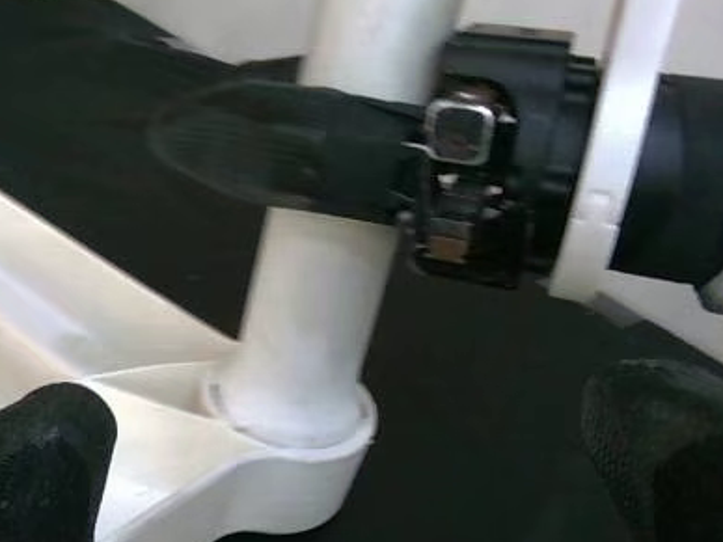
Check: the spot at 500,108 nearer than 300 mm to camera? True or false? True
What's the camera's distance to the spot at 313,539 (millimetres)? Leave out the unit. 275
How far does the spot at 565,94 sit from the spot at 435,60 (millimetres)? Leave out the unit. 41
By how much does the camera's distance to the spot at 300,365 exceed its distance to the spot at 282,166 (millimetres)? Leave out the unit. 64
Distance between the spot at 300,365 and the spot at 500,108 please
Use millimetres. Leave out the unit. 113
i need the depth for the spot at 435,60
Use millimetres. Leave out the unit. 207
